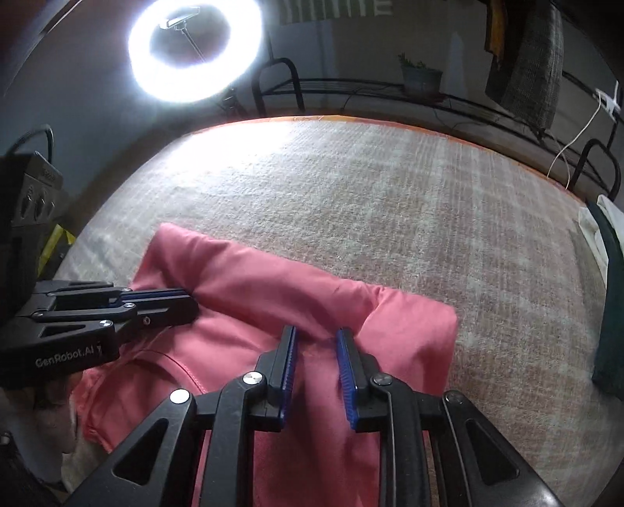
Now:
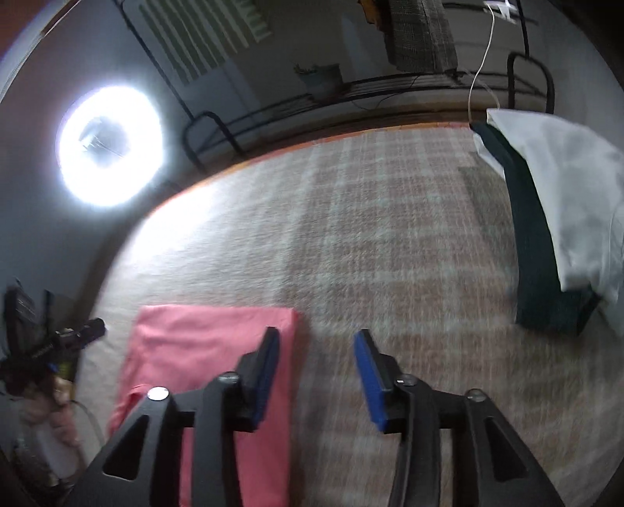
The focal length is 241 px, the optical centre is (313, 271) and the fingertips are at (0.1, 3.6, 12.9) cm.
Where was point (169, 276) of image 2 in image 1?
[220, 200]
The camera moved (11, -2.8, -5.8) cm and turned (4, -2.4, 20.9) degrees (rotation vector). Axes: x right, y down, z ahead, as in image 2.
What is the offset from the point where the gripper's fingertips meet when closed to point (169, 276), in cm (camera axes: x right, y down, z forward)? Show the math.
In image 1: (220, 200)
Lens distortion: too large to triangulate
Estimated depth: about 28.5 cm
Right of the camera: about -19.6 cm
Down from the camera: about 0.7 cm
Offset = (right, down, depth) - fingertips = (-19.6, 0.7, 28.5) - (0.1, 3.6, 12.9) = (-19.7, -2.9, 15.6) cm
Between the fingers? no
